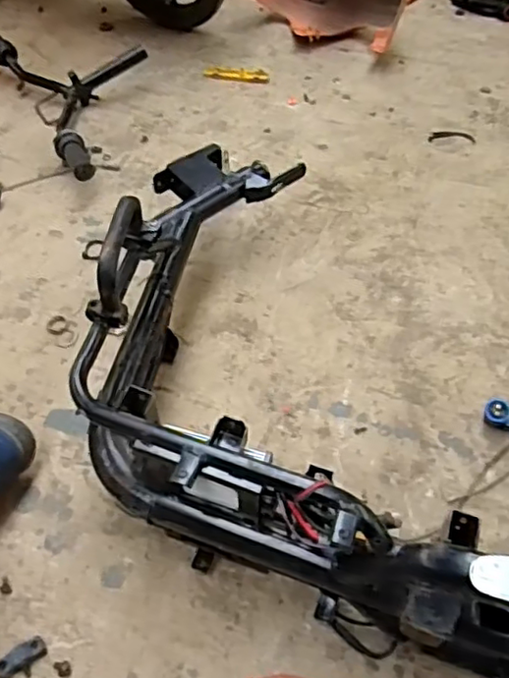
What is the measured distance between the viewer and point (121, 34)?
1530mm

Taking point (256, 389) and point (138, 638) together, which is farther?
point (256, 389)

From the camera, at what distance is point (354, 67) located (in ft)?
4.581

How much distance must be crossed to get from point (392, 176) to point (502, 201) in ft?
0.651

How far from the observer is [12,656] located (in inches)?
25.21

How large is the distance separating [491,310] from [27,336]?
0.704 metres

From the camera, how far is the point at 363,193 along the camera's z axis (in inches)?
44.68

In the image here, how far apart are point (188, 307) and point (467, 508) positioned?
480 millimetres

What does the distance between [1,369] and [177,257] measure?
0.304 m

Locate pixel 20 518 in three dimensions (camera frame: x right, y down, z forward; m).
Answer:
(-0.282, 0.216, 0.752)

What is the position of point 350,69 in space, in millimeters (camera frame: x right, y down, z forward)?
(216, -610, 1392)

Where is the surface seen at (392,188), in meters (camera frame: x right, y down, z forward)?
(0.253, -0.277, 1.140)

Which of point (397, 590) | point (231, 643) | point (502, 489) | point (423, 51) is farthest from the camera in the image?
point (423, 51)

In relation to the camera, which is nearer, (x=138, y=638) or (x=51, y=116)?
(x=138, y=638)

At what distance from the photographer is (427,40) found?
147.5 centimetres

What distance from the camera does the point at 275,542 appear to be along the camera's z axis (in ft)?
1.939

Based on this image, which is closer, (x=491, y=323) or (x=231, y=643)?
(x=231, y=643)

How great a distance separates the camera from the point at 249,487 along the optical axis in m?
0.538

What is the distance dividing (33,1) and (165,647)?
1665 mm

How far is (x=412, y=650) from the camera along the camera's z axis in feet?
2.167

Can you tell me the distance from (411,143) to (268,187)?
432 millimetres

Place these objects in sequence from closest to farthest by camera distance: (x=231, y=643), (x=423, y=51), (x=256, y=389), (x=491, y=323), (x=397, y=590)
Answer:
(x=397, y=590)
(x=231, y=643)
(x=256, y=389)
(x=491, y=323)
(x=423, y=51)

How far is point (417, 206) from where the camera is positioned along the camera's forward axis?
3.622 ft
